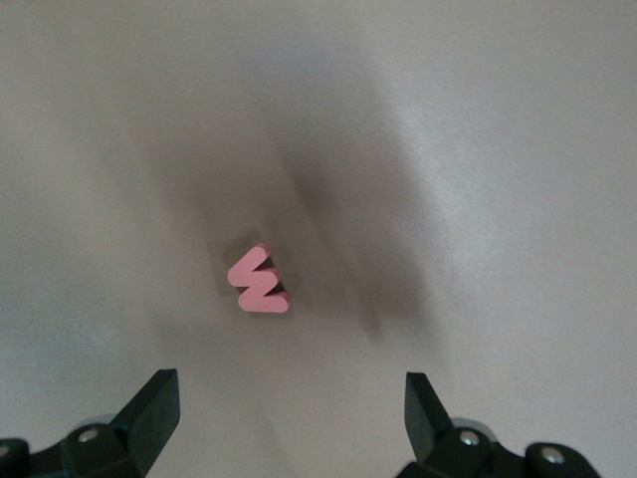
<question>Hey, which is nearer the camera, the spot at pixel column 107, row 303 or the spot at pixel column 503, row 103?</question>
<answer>The spot at pixel column 503, row 103.</answer>
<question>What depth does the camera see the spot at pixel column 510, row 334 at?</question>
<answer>19.4 cm.</answer>
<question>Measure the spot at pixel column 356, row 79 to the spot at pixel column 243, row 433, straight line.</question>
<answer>20.1 cm.</answer>
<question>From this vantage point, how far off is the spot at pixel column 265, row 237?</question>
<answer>19.8 cm.</answer>
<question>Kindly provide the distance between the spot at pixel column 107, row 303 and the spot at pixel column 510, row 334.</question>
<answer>21.6 cm.</answer>
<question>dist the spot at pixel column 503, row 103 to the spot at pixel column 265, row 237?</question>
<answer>12.9 cm.</answer>
